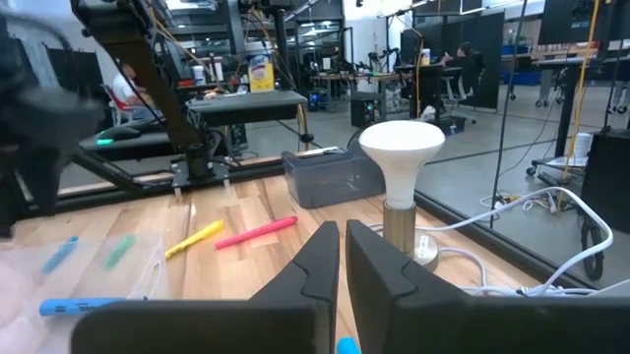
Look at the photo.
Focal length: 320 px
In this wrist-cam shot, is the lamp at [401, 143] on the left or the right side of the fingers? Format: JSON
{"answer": "right"}

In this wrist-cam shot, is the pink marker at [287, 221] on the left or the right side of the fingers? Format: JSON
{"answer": "left"}

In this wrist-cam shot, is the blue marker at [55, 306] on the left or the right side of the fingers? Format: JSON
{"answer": "left"}

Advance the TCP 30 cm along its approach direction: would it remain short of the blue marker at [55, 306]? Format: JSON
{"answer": false}

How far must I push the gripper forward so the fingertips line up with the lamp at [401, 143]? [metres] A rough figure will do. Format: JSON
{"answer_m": 0.23}

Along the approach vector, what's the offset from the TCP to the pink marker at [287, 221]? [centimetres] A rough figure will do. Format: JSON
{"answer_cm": 37}

